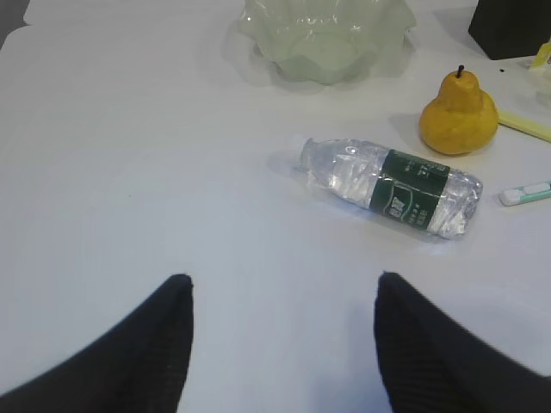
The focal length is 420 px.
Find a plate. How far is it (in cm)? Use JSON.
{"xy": [327, 40], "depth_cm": 59.6}
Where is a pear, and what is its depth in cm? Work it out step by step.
Pixel: (458, 119)
Edge pixels: (434, 99), (493, 138)
Size in the image = √((493 - 434)² + (138 - 99)²) = 71 px
True size ≈ 7.0 cm
Depth = focal length · true size / size in the image = 420 · 7.0 / 71 = 41.4 cm
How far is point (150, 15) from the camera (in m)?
0.649
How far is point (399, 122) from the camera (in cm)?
49.3
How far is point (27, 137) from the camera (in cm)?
49.2
